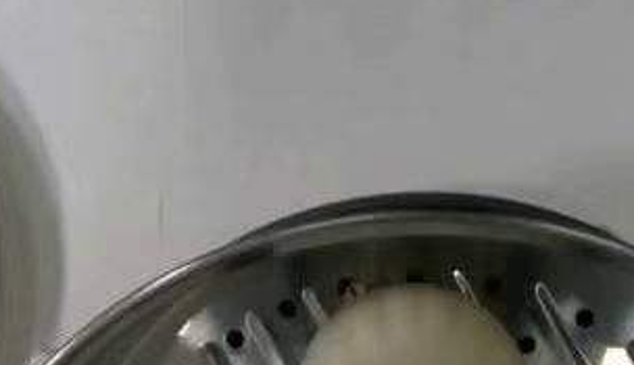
distance from camera to the spot at pixel column 113, row 90 (m)? Tell me briefly.
Estimated at 0.409 metres.
Give me the range from the camera to the spot at pixel column 420, row 38. Report lengths in m. Tell me briefly.
The camera is 0.390 metres from the spot at pixel column 420, row 38.
For this image, is the spot at pixel column 203, row 201 less than 0.3 metres away from the camera? Write 1 for yes and 0 for no.
0
What is the depth value of the spot at pixel column 144, row 86 (m)? Tell me briefly.
0.407 metres, roughly.
How far does the camera sit from the spot at pixel column 111, row 209 (m)? Tell me briefly.
0.410 metres.
Is the spot at pixel column 445, row 186 more than 0.8 metres from where the picture was taken? Write 1 for yes and 0 for no.
0
